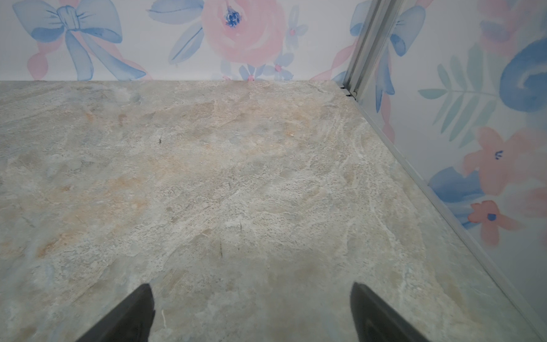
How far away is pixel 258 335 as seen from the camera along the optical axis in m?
0.143

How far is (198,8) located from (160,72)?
125 millimetres

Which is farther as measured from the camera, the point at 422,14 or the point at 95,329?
the point at 422,14

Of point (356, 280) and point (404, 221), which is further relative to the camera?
point (404, 221)

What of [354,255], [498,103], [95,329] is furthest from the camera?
[498,103]

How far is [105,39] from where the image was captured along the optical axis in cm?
32.3

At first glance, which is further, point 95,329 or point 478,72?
point 478,72

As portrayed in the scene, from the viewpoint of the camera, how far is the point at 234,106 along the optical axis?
327 millimetres

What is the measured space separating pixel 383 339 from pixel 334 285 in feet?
0.343

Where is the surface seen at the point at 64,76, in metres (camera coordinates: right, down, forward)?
(-0.376, -0.159, 0.340)

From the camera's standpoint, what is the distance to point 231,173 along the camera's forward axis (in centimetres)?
23.7

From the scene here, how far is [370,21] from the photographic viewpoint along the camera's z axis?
393 millimetres

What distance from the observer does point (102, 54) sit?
1.100 ft

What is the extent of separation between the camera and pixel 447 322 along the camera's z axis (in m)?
0.171

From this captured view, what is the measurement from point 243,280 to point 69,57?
44.8 cm

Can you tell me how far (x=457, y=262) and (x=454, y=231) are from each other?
0.115 ft

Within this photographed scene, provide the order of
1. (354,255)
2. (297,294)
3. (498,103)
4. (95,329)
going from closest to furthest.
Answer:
(95,329) < (297,294) < (354,255) < (498,103)

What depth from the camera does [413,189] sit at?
10.21 inches

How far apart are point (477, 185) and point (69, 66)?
0.635 meters

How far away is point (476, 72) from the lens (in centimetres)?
27.6

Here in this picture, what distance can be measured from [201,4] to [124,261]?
1.184ft

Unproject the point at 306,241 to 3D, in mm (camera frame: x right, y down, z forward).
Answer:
(29, 62, 196)

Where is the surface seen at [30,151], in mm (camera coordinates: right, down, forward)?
(-284, -22, 215)
